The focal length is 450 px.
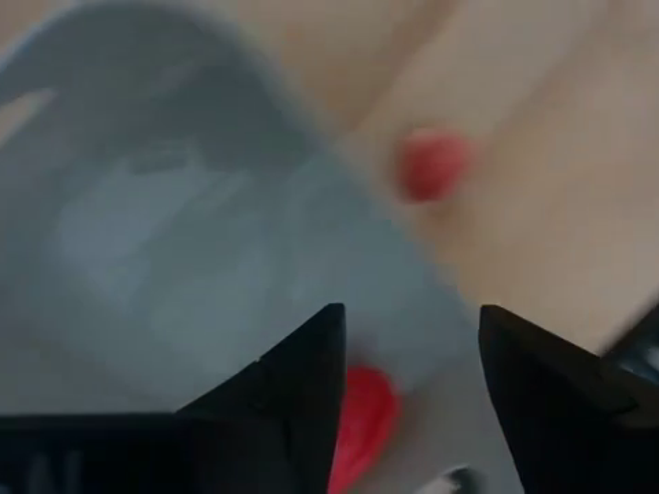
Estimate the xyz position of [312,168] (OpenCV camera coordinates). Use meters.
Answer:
(-0.006, -0.030, 0.173)

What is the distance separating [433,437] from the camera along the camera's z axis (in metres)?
0.25

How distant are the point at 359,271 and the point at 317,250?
0.070 feet

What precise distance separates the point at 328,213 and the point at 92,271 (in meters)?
0.09

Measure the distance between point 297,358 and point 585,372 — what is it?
47 mm

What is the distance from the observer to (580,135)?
185mm

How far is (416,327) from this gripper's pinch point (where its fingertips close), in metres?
0.11

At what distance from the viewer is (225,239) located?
0.588ft

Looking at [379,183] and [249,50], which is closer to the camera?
[249,50]

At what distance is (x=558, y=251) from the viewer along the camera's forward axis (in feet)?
0.69

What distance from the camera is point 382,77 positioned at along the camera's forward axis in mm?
163

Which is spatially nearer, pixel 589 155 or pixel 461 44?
pixel 461 44

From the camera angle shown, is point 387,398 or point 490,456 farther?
point 490,456

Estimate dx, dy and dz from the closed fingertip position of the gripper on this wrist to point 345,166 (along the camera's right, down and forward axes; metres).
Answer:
(-0.014, -0.052, 0.067)

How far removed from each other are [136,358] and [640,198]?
0.804 ft

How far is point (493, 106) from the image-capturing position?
17.4 centimetres

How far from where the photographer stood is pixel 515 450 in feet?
0.27

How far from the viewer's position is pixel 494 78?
0.556 ft

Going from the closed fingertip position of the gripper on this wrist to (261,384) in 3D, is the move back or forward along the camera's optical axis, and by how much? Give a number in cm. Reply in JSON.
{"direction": "back", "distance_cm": 4.0}

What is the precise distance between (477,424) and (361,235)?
0.14 metres

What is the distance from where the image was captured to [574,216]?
20.2 cm

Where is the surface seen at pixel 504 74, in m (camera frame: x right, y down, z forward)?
(0.069, -0.068, 0.169)

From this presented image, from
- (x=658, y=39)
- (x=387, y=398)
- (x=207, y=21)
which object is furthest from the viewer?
(x=387, y=398)

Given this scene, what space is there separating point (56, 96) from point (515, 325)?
0.15 m

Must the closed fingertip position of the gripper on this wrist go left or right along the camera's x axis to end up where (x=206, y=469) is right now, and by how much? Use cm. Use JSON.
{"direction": "left", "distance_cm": 3.1}

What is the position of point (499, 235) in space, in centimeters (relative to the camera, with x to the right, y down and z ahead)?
(7.9, -0.5, 20.0)

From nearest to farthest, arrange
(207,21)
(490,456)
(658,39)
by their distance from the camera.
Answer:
(207,21) < (658,39) < (490,456)
